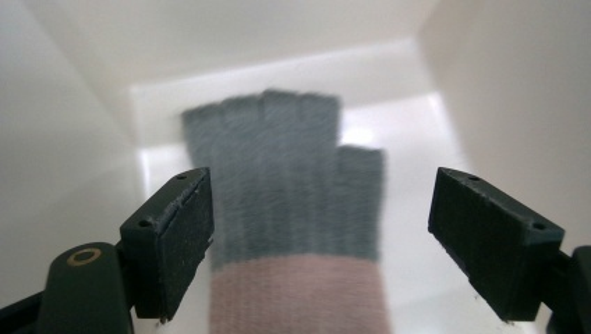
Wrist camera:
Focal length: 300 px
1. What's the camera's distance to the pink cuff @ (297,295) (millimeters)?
It's 174 millimeters away.
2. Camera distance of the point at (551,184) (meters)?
0.19 meters from the camera.
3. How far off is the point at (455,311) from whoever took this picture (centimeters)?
Somewhere near 18 centimeters.
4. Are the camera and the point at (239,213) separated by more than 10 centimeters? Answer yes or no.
Yes
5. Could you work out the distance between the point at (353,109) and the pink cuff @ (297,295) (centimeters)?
Approximately 13 centimeters.
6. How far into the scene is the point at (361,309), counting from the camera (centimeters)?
I'd say 17 centimeters.
